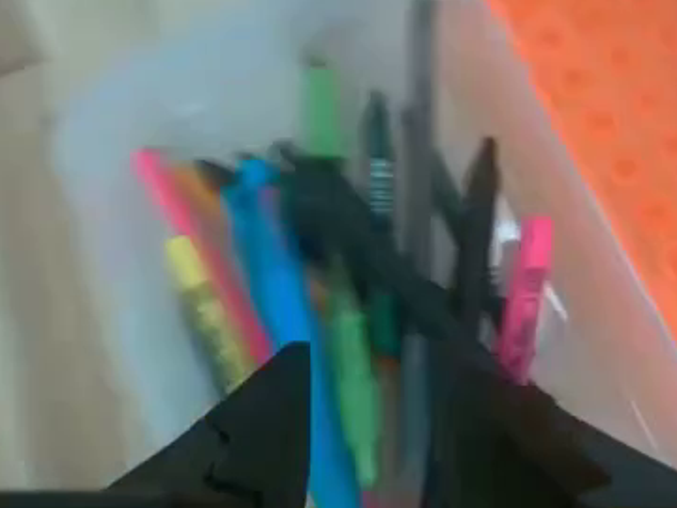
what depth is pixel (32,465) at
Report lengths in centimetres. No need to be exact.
About 20 cm

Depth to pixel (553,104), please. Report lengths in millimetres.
About 204 mm

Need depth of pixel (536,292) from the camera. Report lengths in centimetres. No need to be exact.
About 18 cm

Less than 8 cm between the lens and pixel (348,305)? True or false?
False

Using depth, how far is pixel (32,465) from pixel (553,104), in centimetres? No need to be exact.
About 21 cm

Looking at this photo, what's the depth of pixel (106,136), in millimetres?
About 219 mm

